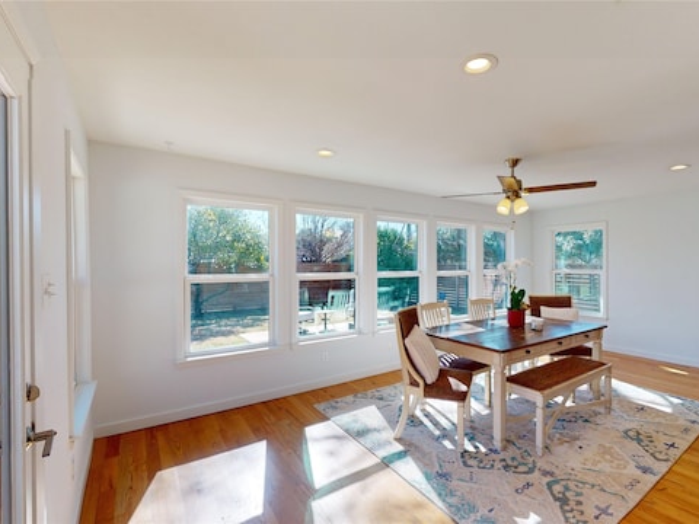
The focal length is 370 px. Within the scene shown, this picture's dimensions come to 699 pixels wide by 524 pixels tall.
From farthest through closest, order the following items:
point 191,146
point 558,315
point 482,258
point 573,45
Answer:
point 482,258
point 558,315
point 191,146
point 573,45

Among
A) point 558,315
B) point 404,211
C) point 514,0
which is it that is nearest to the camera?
point 514,0

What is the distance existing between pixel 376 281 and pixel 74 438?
3.24 meters

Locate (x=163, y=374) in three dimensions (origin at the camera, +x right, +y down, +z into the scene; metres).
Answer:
(-1.60, 0.99, 3.37)

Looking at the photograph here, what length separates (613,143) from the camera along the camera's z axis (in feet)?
9.19

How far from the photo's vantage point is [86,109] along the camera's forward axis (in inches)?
97.1

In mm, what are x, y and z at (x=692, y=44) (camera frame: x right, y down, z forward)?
(1524, -965, 1523)

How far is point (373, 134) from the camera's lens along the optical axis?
279 cm

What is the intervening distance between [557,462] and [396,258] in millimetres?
2952

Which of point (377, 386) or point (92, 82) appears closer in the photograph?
point (92, 82)

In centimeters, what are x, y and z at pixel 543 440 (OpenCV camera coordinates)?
(145, 132, 263)

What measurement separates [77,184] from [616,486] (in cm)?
417

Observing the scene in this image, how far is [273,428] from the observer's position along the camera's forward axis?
320 cm

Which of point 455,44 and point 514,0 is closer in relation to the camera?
point 514,0

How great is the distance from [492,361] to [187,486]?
222 cm

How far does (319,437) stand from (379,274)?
7.23 ft

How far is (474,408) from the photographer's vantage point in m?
3.47

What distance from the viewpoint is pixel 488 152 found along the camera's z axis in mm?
3137

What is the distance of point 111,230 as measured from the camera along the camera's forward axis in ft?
10.3

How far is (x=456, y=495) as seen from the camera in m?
2.21

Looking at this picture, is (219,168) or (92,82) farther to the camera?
(219,168)

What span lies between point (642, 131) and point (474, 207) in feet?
10.2

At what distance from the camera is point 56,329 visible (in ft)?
5.57
